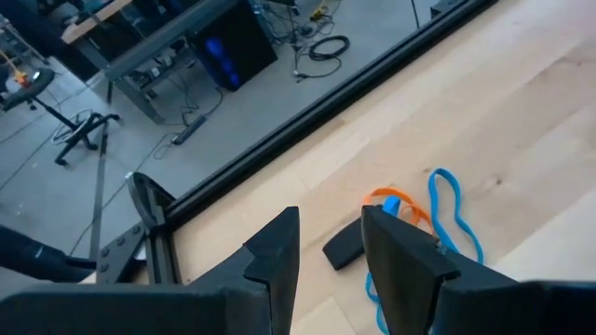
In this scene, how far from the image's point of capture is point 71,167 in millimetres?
2651

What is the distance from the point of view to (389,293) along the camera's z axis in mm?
82

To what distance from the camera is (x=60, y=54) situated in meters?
2.70

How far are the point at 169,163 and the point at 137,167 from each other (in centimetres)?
33.7

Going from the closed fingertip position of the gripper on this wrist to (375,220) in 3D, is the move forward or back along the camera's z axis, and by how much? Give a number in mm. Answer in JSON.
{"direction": "back", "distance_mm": 18}

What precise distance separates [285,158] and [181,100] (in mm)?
2460

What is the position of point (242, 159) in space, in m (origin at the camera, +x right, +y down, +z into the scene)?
(-0.064, -0.012, 0.337)

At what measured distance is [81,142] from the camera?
2.88 meters

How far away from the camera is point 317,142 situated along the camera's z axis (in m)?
0.33

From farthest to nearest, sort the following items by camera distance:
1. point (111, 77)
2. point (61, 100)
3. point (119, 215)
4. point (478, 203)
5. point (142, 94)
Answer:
point (61, 100) → point (142, 94) → point (111, 77) → point (119, 215) → point (478, 203)

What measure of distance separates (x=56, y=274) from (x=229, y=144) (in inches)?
41.04

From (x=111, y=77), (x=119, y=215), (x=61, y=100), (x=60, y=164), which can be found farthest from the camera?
(x=61, y=100)

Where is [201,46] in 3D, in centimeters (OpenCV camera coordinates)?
(-66.1, -82.8, 201.2)

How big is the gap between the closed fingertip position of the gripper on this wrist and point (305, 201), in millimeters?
173

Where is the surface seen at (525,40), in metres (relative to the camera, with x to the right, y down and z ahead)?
(0.222, -0.128, 0.295)

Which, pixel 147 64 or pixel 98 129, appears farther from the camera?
pixel 98 129

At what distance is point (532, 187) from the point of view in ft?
0.69

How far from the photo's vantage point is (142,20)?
2.08 m

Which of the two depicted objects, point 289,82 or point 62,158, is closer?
point 289,82

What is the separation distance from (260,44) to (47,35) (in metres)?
1.74

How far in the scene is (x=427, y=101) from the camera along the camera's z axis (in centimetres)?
29.7

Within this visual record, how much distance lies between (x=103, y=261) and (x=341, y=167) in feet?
0.86

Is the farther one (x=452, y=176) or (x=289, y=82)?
(x=289, y=82)

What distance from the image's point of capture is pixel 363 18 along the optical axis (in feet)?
6.97

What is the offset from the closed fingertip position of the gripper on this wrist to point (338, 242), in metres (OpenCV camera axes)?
(0.018, 0.035, 0.117)

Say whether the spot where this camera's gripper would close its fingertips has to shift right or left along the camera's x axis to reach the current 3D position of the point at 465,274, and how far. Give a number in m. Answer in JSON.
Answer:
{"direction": "right", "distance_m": 0.023}

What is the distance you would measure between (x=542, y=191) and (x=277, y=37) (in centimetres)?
247.9
